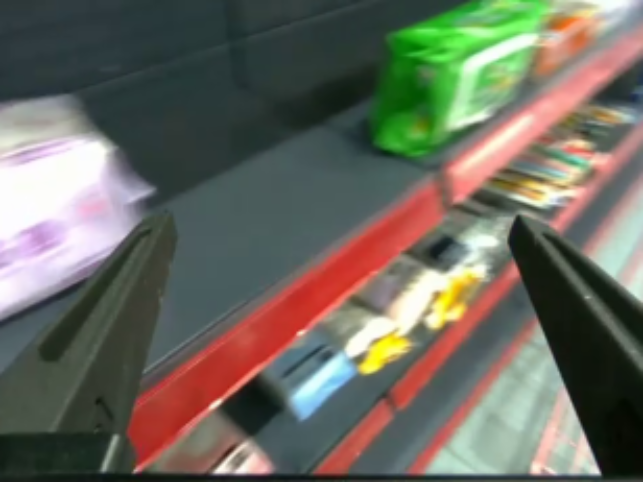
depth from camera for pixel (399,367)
746 mm
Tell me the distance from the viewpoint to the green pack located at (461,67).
380 mm
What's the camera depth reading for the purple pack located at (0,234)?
273 mm
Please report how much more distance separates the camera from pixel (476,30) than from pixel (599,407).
299 mm
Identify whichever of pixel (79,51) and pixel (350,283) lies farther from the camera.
Pixel (79,51)
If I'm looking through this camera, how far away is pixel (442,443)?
1055 mm
